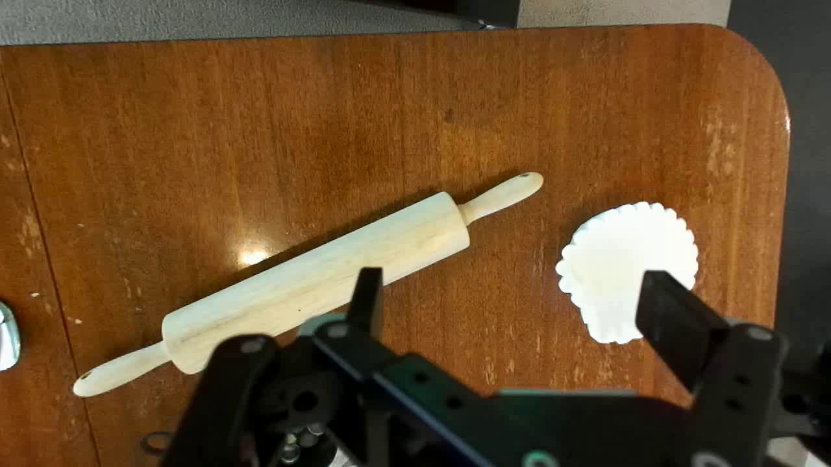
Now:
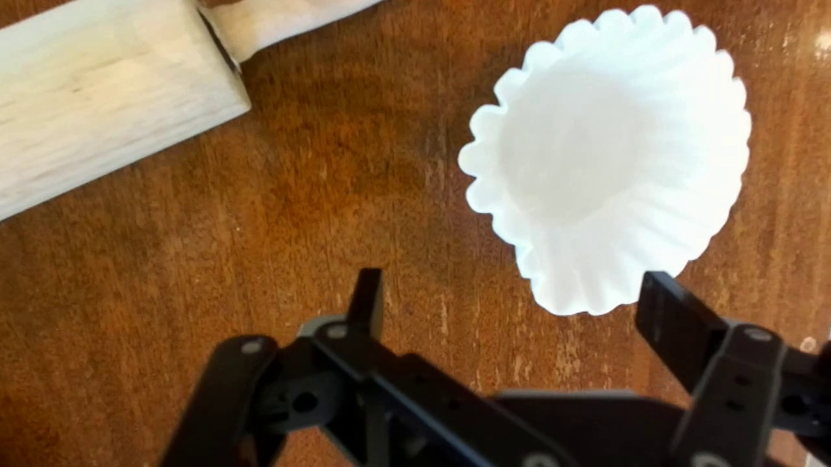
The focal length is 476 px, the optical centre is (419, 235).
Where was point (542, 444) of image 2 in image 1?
on the gripper
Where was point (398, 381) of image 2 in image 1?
on the gripper
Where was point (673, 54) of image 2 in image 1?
[656, 220]
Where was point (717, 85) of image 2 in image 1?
[678, 234]
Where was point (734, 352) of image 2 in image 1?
on the gripper
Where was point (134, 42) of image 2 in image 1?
[441, 228]
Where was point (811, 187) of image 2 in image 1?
[747, 275]
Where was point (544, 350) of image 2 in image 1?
[591, 364]
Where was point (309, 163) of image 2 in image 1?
[479, 264]
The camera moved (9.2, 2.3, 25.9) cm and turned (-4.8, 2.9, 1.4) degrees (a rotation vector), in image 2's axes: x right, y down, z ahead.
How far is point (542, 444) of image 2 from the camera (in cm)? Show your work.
In image 1: it moves with the camera, so can't triangulate
Estimated depth: about 7.2 cm
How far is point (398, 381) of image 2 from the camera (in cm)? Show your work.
In image 1: it moves with the camera, so can't triangulate
Estimated depth: about 9.0 cm
